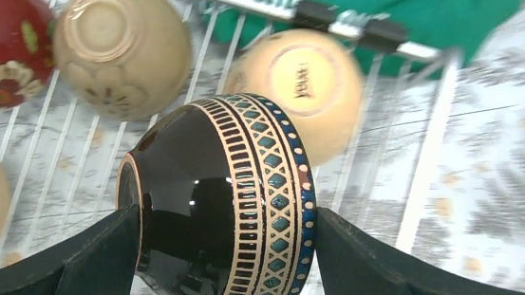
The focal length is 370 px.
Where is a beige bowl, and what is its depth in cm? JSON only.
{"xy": [121, 43], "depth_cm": 25.6}
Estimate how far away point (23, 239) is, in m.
0.355
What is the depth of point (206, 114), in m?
0.153
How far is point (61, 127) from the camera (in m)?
0.360
